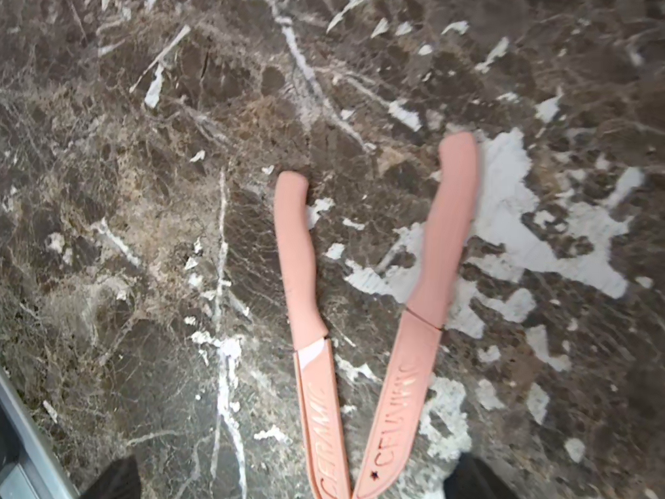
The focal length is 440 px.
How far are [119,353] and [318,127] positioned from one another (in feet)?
0.558

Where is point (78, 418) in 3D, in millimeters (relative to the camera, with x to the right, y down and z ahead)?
(-152, 94, 253)

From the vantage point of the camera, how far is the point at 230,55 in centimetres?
26.6

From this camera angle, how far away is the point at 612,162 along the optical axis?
0.212 m

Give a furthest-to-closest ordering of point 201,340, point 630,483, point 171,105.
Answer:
point 171,105 → point 201,340 → point 630,483

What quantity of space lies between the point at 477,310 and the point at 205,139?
0.177 m

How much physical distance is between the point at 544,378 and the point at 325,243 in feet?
0.379

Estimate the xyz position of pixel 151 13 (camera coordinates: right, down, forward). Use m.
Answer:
(-0.124, -0.150, 0.285)

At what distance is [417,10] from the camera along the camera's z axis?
0.243 metres

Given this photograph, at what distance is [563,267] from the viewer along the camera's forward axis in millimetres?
210

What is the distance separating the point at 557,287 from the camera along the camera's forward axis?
0.686 feet

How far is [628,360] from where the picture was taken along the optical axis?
199 mm

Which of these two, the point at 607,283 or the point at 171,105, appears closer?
the point at 607,283

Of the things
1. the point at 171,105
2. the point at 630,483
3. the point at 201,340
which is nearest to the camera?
the point at 630,483

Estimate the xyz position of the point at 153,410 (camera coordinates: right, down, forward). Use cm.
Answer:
(-10.2, 8.5, 24.3)

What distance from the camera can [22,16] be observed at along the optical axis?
31.4 centimetres

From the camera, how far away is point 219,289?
24.4 cm

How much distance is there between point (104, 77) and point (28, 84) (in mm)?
70

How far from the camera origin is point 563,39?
22.4cm

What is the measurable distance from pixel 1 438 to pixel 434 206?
0.278 meters

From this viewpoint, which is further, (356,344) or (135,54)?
(135,54)

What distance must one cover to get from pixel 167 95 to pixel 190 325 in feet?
0.452
